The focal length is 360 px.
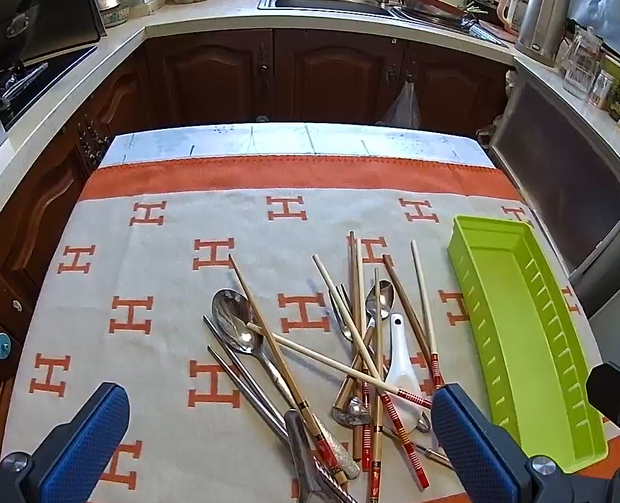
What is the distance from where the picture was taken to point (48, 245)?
1.578 ft

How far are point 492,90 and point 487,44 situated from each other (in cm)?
15.7

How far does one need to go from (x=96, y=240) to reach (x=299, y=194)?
26.7 cm

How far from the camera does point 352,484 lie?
0.807ft

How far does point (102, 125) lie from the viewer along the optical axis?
25.57 inches

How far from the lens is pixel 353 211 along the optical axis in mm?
452

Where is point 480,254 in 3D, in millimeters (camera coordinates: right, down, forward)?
(219, 0, 425)

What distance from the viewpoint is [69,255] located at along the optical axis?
0.371m

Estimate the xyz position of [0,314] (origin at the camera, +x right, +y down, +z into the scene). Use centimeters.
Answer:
(-42.0, 7.5, 34.9)

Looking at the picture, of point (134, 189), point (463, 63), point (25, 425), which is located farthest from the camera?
point (463, 63)

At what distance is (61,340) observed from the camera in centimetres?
29.9

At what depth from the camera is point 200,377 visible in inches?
11.63

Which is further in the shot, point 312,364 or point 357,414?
point 312,364

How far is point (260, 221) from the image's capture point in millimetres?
427

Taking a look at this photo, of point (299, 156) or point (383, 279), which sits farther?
point (299, 156)

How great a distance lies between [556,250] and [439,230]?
1.842 feet

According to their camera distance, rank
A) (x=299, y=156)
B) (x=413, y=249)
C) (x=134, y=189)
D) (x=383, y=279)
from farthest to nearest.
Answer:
1. (x=299, y=156)
2. (x=134, y=189)
3. (x=413, y=249)
4. (x=383, y=279)

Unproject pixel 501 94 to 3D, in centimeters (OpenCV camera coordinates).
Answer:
(63.3, -52.4, 98.2)

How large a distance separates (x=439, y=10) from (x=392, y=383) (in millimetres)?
1188

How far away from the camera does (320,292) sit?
0.367 meters

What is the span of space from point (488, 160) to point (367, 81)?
0.528 m

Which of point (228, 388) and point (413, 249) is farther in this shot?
point (413, 249)

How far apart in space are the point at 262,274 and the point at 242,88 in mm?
783
